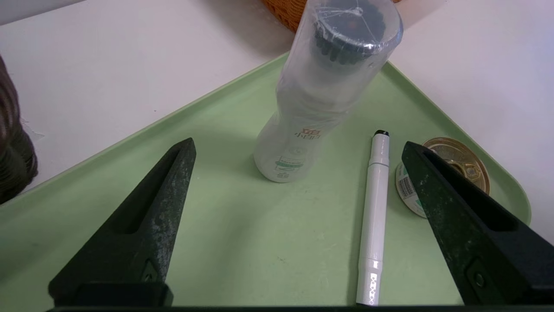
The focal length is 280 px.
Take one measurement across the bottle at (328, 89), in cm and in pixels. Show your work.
Real span ≈ 3.9 cm
Edges: (281, 72), (358, 100)
Span in pixels = sqrt((358 - 281)^2 + (100 - 72)^2) = 82 px
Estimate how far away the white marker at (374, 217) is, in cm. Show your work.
Real span ≈ 1.7 cm
Edges: (363, 216), (385, 218)
Span in pixels = sqrt((385 - 363)^2 + (218 - 216)^2) = 22 px
Distance = focal length * real span / span in pixels = 280 * 1.7 / 22 = 21.6 cm
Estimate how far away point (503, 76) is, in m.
0.35
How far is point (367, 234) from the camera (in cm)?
21.6
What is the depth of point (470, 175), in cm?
22.9
